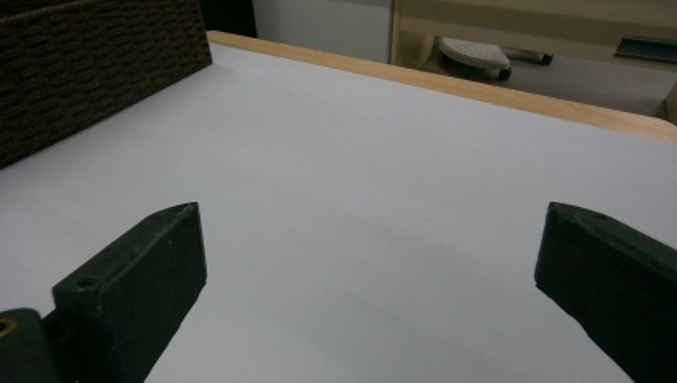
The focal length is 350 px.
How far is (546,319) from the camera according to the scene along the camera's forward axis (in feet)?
0.72

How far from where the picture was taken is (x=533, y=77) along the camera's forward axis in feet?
5.46

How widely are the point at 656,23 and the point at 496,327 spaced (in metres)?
1.29

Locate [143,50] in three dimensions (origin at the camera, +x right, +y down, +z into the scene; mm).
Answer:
(-243, -176, 430)

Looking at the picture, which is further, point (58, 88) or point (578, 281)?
point (58, 88)

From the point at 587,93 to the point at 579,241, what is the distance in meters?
1.85

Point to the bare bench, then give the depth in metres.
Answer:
(360, 151), 0.356 metres

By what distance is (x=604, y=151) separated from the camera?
0.35 metres

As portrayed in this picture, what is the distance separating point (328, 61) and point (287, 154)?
24.7 cm

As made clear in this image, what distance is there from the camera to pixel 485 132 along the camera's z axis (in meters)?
0.38

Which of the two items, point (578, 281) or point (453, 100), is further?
point (453, 100)

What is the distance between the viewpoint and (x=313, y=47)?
1.63m

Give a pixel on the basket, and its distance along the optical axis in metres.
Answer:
(87, 72), 0.384 metres

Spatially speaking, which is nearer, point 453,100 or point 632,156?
point 632,156

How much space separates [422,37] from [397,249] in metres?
1.67

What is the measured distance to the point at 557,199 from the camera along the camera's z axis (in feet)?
0.98

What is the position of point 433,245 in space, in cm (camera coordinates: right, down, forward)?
(7.3, 4.1, 26.4)

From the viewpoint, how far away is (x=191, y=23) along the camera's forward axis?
476 millimetres

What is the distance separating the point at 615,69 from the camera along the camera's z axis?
169.4cm
